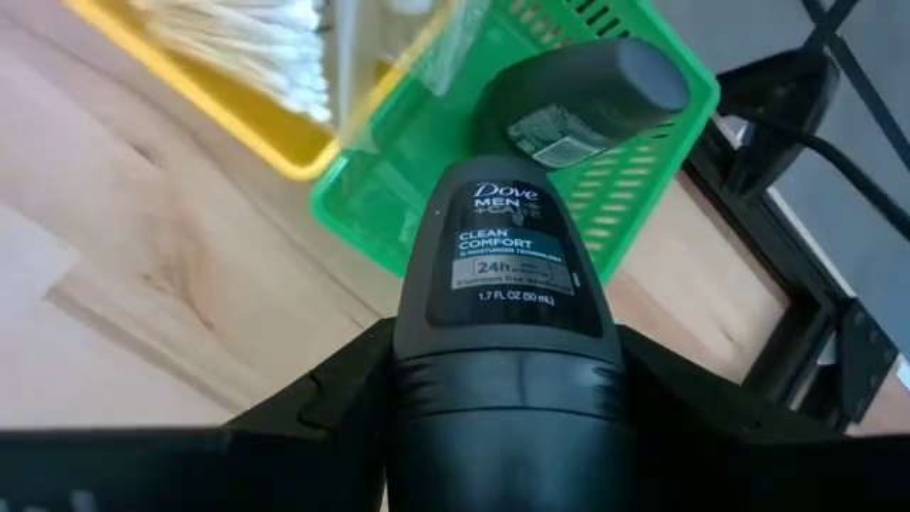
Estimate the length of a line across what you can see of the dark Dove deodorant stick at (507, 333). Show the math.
Real size ≈ 4.3 cm
Opposite edges: (394, 333), (617, 333)
Size in the image = 617 - 394 = 223 px
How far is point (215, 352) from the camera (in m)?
0.195
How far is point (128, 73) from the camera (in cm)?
18.0
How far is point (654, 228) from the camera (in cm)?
26.4
